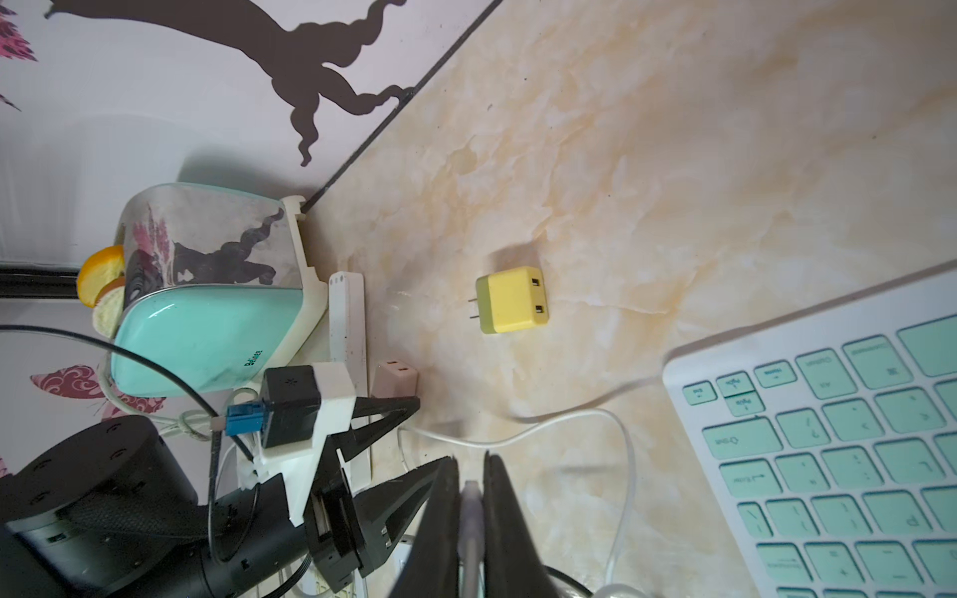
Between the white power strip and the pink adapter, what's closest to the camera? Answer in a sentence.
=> Pretty sure it's the pink adapter.
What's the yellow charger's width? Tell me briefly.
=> Just about 53mm.
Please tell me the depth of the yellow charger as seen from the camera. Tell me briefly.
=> Maybe 243mm.
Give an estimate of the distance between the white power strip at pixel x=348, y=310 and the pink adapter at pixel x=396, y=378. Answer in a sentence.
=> It's about 103mm.
